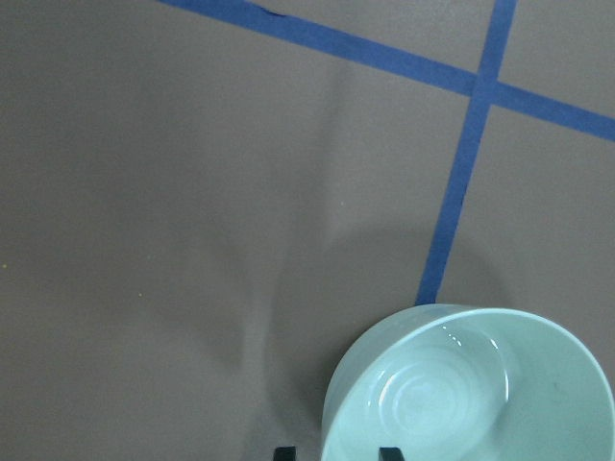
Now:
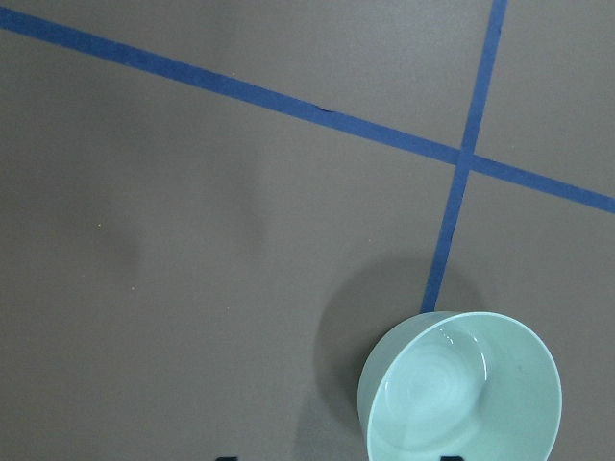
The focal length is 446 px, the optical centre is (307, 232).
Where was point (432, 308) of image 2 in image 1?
[433, 299]
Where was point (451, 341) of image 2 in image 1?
[458, 343]
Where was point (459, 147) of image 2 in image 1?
[476, 71]
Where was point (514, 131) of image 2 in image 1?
[558, 48]
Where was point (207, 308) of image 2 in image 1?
[112, 292]
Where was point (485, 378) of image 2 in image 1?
[506, 397]
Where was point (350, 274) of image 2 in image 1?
[314, 249]
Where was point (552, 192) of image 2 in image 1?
[611, 138]
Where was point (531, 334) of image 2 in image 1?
[574, 342]
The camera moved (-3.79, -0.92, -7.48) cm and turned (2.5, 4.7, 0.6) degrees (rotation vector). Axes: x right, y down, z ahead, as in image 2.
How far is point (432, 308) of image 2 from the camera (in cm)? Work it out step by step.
In image 1: (433, 299)
Lens distortion: small
With the camera's turn undone = (433, 299) rotated by (-2.5, -4.7, -0.6) degrees = (396, 316)
Disparity in x = 396 - 432 = -36 px
Pixels from centre = 396 - 307 = 89 px
Depth = (focal length * move right - pixels from centre * move ahead) / disparity = (446 * (-3.79) - 89 * (-7.48)) / (-36) = (-1690.34 - (-665.72)) / (-36) = -1024.62 / (-36) = 28.5 cm
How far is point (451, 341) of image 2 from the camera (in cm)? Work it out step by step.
In image 1: (458, 343)
Lens distortion: small
With the camera's turn undone = (458, 343) rotated by (-2.5, -4.7, -0.6) degrees = (421, 360)
Disparity in x = 421 - 451 = -30 px
Pixels from centre = 421 - 307 = 114 px
Depth = (focal length * move right - pixels from centre * move ahead) / disparity = (446 * (-3.79) - 114 * (-7.48)) / (-30) = (-1690.34 - (-852.72)) / (-30) = -837.62 / (-30) = 27.9 cm
